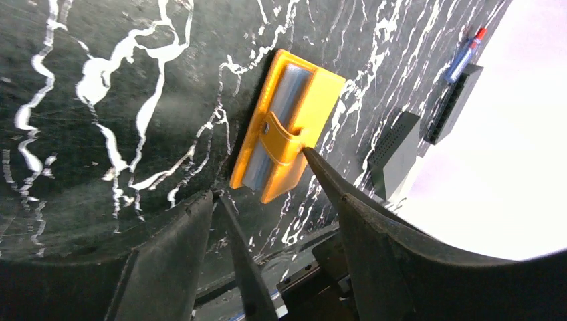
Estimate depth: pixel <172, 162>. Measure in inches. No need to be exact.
It's 7 in away.

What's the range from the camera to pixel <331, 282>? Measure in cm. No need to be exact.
The depth is 20 cm.

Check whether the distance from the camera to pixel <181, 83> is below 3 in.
Nope.

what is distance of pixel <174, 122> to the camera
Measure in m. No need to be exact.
The depth is 0.16 m.

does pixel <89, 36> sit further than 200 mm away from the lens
Nope.

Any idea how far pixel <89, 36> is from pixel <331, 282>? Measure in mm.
194 mm or so.

